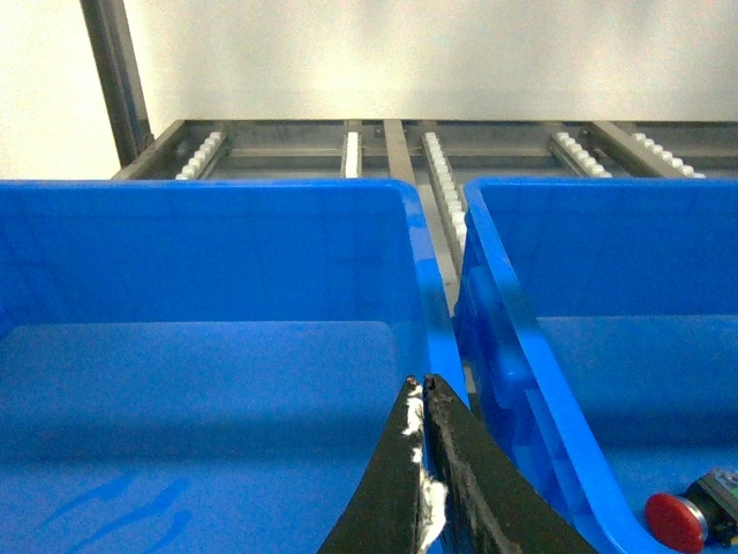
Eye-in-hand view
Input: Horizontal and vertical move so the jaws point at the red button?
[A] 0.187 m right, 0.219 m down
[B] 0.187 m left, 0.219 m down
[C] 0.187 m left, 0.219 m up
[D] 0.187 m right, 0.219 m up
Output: [A]
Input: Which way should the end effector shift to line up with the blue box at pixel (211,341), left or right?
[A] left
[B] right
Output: [A]
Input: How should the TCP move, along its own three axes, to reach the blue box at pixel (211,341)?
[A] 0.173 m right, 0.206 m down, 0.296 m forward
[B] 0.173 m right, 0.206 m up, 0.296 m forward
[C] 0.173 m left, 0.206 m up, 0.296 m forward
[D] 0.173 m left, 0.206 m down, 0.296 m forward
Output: [D]
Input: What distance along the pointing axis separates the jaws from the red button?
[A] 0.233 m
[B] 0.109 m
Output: [B]
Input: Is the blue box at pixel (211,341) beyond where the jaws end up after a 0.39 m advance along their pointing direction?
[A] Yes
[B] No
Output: [B]
